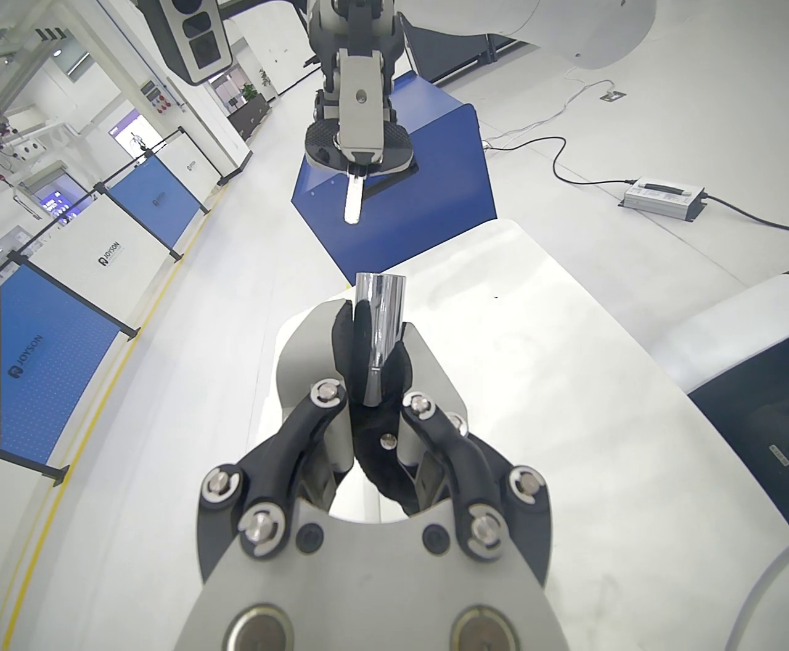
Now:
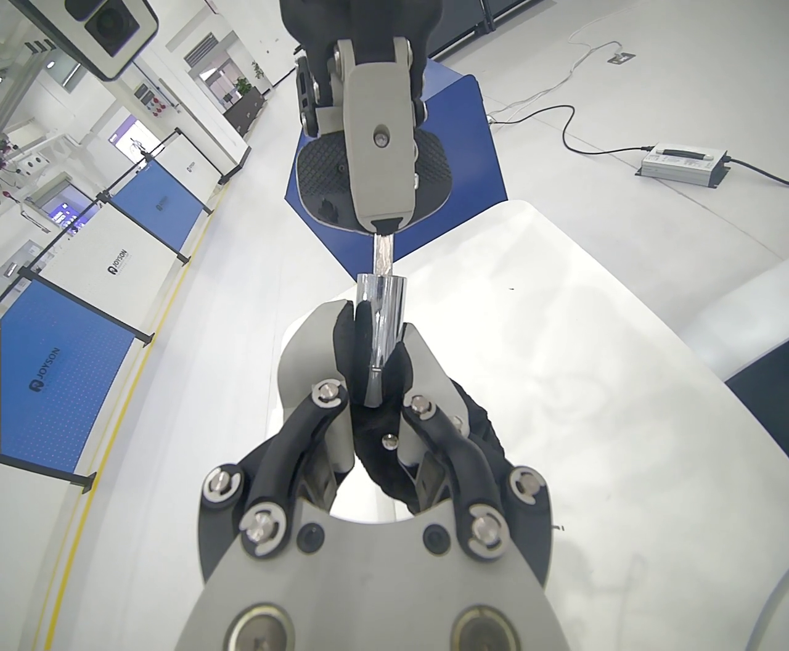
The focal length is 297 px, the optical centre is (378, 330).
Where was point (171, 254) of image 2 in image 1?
[164, 250]
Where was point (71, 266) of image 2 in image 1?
[61, 254]
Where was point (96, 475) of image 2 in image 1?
[69, 468]
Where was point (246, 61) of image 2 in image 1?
[253, 68]
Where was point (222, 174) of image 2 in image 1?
[221, 175]
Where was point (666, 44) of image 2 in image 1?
[656, 84]
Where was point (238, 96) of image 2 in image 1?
[243, 101]
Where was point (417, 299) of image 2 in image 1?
[412, 305]
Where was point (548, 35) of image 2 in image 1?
[546, 69]
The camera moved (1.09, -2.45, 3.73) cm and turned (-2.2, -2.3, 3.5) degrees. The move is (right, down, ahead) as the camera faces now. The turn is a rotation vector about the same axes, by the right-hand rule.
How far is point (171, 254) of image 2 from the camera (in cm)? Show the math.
In image 1: (164, 250)
Lens distortion: small
With the camera's turn undone = (164, 250) rotated by (2.2, 2.3, -3.5) degrees = (175, 253)
Disparity in x = 175 - 171 = 4 px, too small to triangulate
Depth ≈ 388.7 cm
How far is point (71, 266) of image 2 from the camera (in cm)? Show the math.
In image 1: (61, 254)
Lens distortion: too large to triangulate
Depth ≈ 269.0 cm
